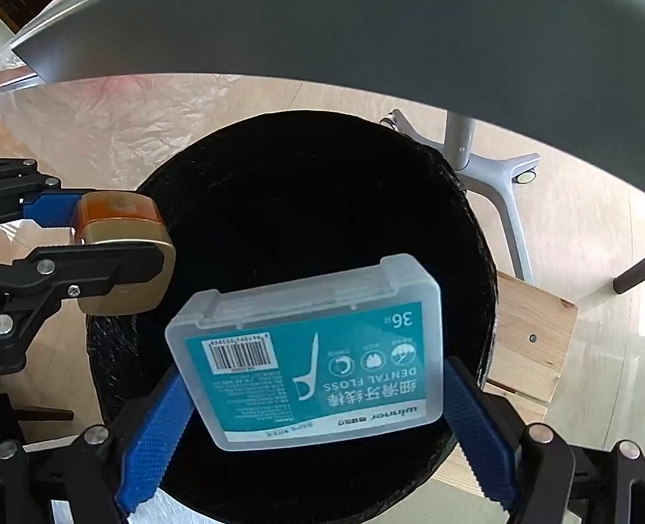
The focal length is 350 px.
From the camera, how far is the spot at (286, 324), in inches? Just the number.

3.7

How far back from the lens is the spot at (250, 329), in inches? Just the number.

3.7

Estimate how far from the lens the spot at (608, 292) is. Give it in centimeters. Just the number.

75.6

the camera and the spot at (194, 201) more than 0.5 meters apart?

No.

